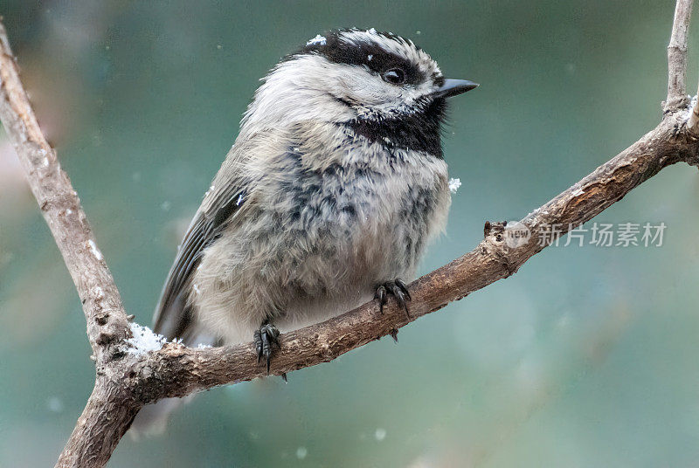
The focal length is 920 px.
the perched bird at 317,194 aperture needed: 5cm
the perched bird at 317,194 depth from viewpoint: 21cm
